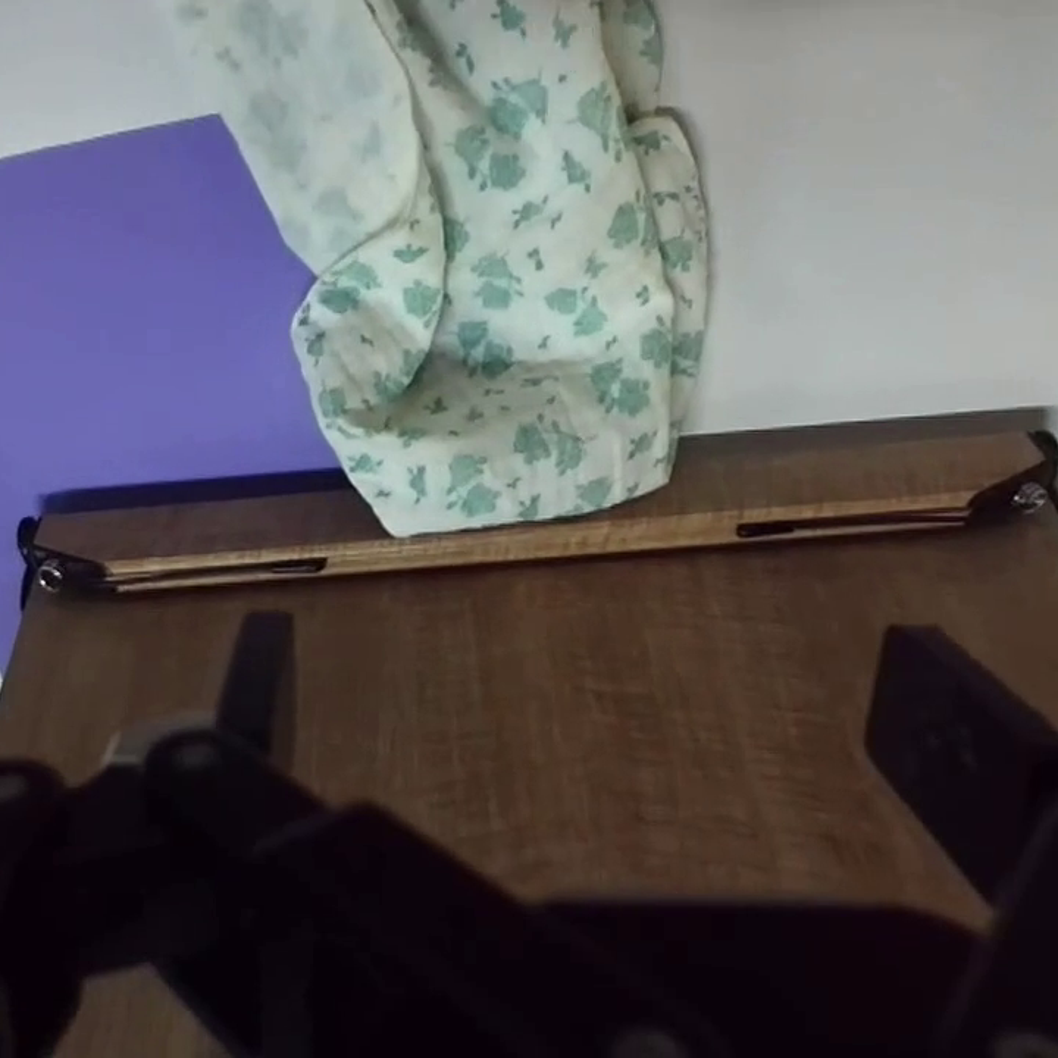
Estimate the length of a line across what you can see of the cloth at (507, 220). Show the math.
Physical span ~ 14.0 cm
Edges: (315, 272), (696, 170)
Span in pixels = sqrt((696 - 315)**2 + (272 - 170)**2) = 394 px
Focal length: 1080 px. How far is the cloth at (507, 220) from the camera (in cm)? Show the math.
Distance = focal length * physical span / span in pixels = 1080 * 14.0 / 394 = 38.4 cm
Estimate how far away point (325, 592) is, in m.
0.414
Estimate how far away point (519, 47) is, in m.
0.345
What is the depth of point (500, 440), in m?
0.378
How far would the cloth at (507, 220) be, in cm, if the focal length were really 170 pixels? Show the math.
Distance = focal length * physical span / span in pixels = 170 * 14.0 / 394 = 6.0 cm
